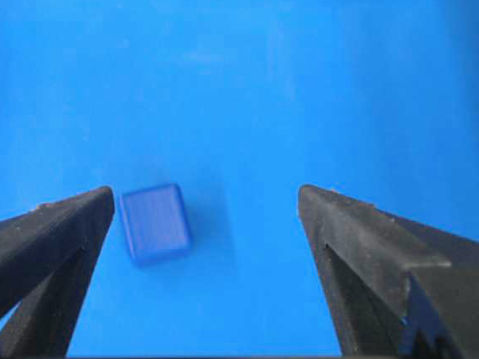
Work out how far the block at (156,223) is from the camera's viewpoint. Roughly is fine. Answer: 323 mm
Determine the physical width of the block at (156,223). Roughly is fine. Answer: 38 mm
